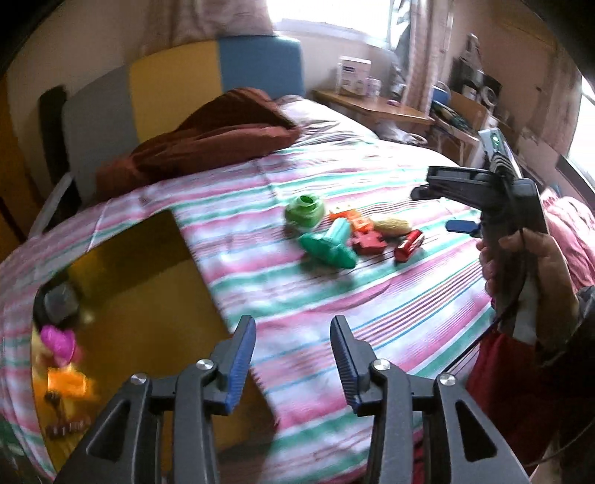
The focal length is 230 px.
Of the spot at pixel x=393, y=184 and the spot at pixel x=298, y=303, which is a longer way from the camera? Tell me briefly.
I think the spot at pixel x=393, y=184.
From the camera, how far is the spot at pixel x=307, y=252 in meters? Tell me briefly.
That's 0.301 meters.
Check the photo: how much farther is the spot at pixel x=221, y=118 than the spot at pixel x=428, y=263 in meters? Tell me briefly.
Around 0.213 meters deeper.
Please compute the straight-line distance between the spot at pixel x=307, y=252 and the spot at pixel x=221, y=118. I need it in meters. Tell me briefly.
Around 0.478 meters.
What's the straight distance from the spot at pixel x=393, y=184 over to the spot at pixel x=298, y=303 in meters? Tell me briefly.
Roughly 0.344 meters.
